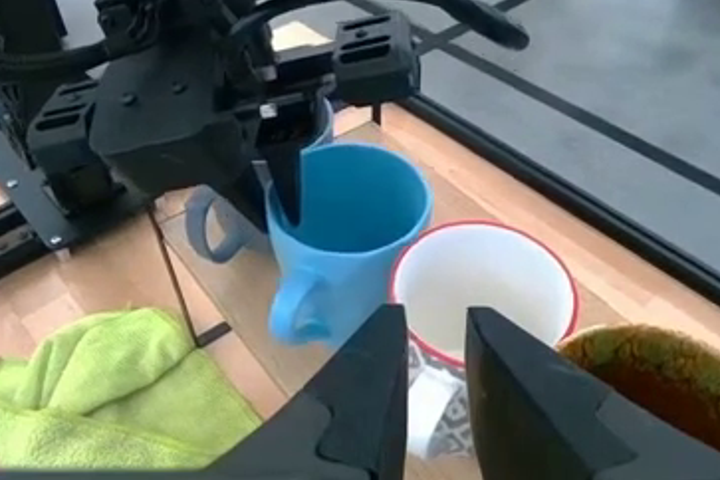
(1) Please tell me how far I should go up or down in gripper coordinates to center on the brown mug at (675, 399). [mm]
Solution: Shift 113 mm down.
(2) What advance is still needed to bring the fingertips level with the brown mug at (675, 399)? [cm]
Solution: Approximately 13 cm.
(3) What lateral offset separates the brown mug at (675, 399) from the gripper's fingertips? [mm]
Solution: About 114 mm to the right.
